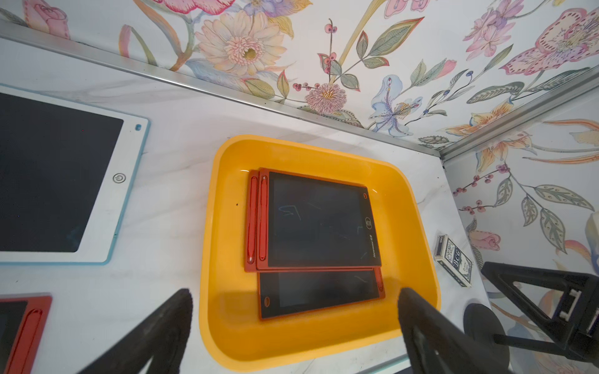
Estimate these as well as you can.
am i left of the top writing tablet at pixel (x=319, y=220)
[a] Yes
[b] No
a
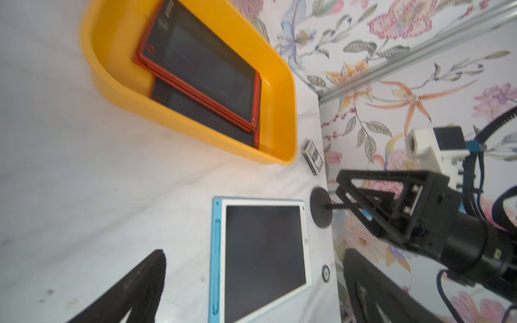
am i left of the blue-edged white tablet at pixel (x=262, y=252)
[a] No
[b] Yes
b
